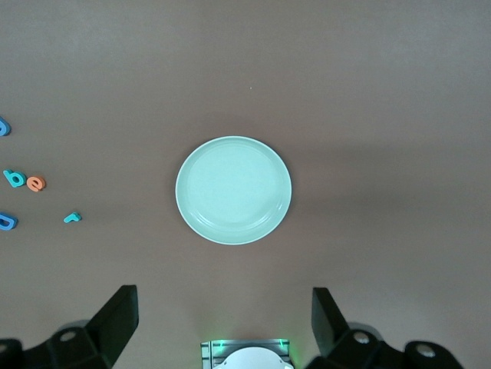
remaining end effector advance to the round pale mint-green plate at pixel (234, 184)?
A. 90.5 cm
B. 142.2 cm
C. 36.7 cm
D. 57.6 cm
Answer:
C.
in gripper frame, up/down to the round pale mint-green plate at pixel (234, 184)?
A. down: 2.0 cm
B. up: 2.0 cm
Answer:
B.
